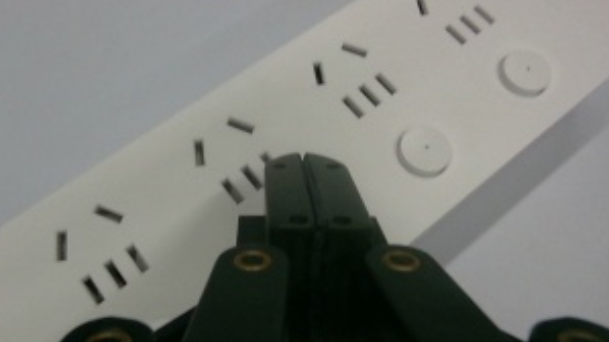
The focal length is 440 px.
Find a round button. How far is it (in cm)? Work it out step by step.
Position in the image: (424, 149)
Opposite edges: (404, 131), (443, 170)
Size in pixels = sqrt((443 - 404)^2 + (170 - 131)^2) = 55 px
Actual size ≈ 1.5 cm
Depth = focal length * actual size / size in pixels = 440 * 1.5 / 55 = 12.0 cm
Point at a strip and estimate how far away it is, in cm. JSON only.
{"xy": [176, 214], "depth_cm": 11.4}
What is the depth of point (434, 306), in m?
0.066
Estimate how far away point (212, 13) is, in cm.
17.4
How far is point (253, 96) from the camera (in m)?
0.126
